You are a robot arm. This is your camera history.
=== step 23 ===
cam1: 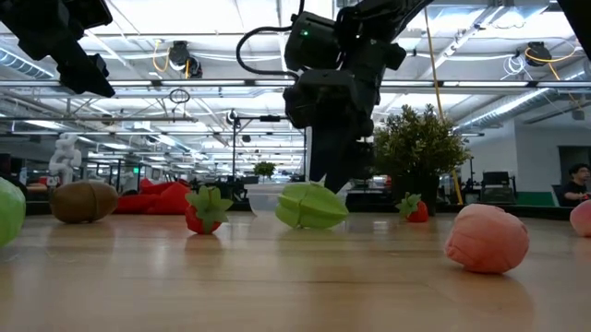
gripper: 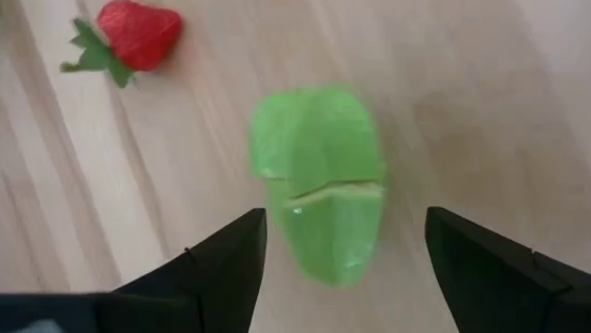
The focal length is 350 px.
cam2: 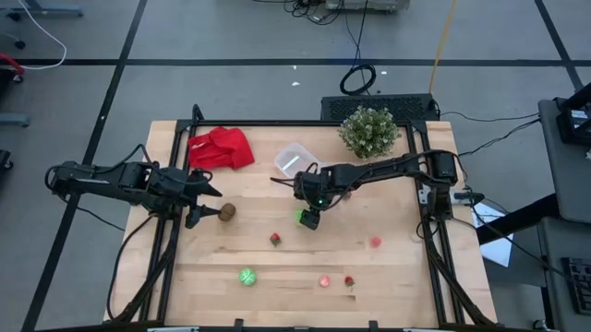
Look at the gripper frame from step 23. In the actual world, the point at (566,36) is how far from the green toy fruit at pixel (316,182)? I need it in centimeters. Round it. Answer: 10
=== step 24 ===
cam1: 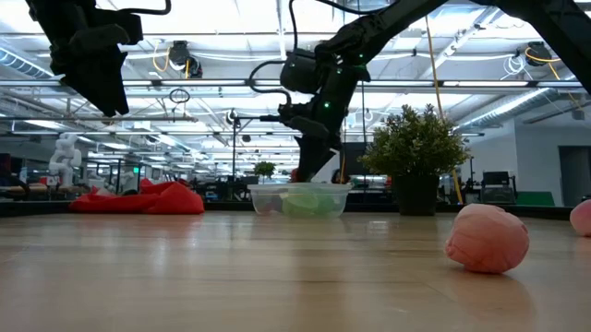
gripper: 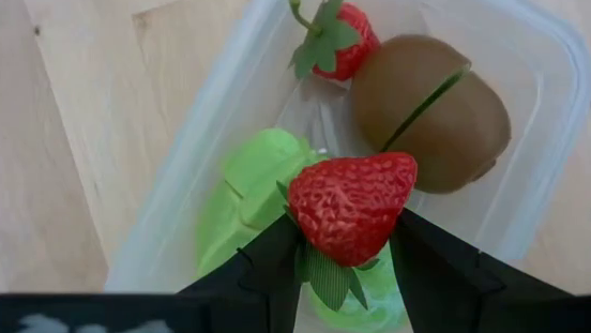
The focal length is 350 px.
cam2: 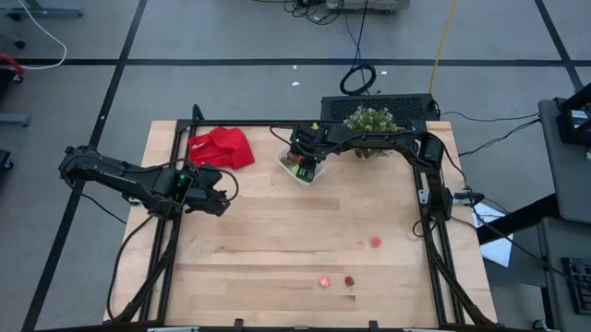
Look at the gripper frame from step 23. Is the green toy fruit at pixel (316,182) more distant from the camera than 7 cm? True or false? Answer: true
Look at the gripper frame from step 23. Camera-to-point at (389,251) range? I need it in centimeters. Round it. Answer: 14
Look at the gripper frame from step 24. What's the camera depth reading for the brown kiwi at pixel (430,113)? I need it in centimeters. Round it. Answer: 12
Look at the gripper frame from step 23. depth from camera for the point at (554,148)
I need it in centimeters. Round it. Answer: 12
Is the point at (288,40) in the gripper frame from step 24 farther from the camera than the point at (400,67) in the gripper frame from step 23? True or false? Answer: true
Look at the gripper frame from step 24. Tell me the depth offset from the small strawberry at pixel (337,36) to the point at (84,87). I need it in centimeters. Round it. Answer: 4
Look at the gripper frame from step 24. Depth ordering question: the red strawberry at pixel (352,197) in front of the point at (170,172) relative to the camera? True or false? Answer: true
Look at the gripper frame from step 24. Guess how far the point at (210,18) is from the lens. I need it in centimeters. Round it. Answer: 17
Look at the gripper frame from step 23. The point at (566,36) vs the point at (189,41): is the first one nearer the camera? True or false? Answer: true
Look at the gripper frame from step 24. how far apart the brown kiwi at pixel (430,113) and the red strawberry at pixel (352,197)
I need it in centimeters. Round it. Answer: 6
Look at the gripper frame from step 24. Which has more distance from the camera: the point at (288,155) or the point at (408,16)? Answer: point at (408,16)
